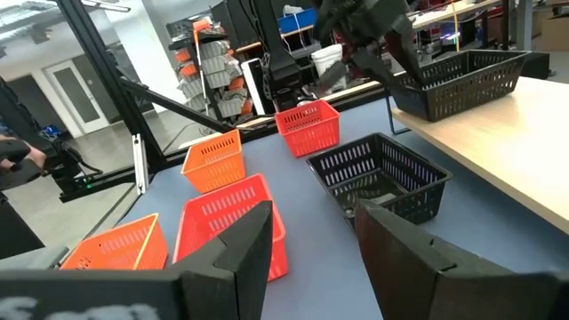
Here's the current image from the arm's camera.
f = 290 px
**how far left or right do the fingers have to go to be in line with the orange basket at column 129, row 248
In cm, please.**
22.2 centimetres left

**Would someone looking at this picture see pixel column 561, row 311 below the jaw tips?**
yes

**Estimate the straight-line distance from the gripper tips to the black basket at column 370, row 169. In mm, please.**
326 millimetres

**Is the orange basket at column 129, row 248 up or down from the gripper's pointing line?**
down

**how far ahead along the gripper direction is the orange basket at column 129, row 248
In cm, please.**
22.6 centimetres

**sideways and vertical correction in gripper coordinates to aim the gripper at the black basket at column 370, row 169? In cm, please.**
11.1 centimetres right; 10.0 centimetres down

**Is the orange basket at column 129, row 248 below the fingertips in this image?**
yes

